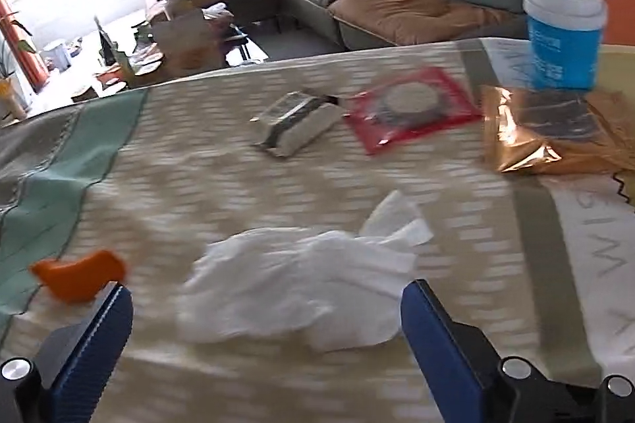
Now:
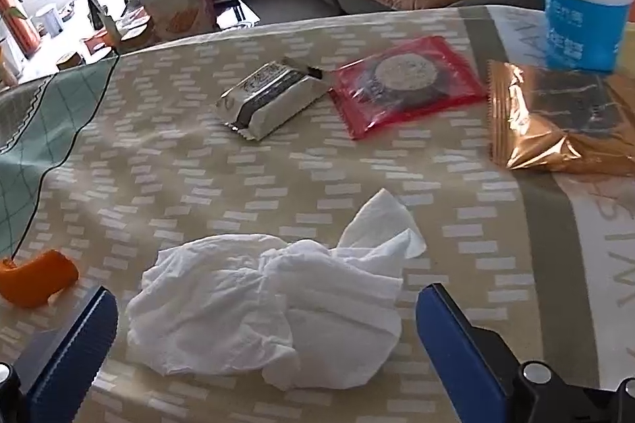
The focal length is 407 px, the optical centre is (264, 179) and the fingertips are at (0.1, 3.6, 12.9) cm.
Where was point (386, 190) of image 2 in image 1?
[398, 191]
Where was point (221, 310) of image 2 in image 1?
[269, 283]
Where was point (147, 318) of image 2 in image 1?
[201, 297]
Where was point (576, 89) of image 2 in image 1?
[557, 104]
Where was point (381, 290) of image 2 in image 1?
[400, 266]
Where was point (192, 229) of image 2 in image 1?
[233, 229]
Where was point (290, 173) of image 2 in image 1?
[316, 182]
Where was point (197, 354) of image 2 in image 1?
[250, 319]
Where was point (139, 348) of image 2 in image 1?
[193, 324]
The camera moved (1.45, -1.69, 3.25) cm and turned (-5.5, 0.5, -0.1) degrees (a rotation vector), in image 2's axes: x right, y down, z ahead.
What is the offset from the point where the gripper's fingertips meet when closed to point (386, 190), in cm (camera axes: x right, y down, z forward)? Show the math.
Same point in image 1: (398, 191)
Lens distortion: small
Without the rotation = (398, 191) rotated by (5.5, -0.5, 0.1) degrees = (394, 152)
Shift in y = 152 - 190 = -38 px
Pixels from centre = 152 - 179 = -27 px
Depth = (focal length * move down - pixels from centre * move ahead) / shift = (407 * (-1.69) - (-27) * 3.25) / (-38) = (-687.83 - (-87.75)) / (-38) = -600.08 / (-38) = 15.8 cm
Right of the camera: about 4.9 cm
Down from the camera: about 0.4 cm
From the fingertips = (right, down, depth) - fingertips = (4.9, 0.4, 15.8) - (0.1, 3.6, 12.9) = (4.8, -3.2, 2.9) cm
Between the fingers? no
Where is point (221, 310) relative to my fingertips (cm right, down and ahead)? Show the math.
Same point in image 1: (269, 283)
Lens distortion: small
Without the rotation = (269, 283) rotated by (5.5, -0.5, 0.1) degrees = (265, 242)
Shift in y = 242 - 310 = -68 px
Pixels from centre = 242 - 179 = 63 px
Depth = (focal length * move down - pixels from centre * move ahead) / shift = (407 * (-1.69) - 63 * 3.25) / (-68) = (-687.83 - 204.75) / (-68) = -892.58 / (-68) = 13.1 cm
Right of the camera: about -1.4 cm
Down from the camera: about 4.4 cm
From the fingertips = (right, down, depth) - fingertips = (-1.4, 4.4, 13.1) - (0.1, 3.6, 12.9) = (-1.5, 0.8, 0.2) cm
Between the fingers? yes
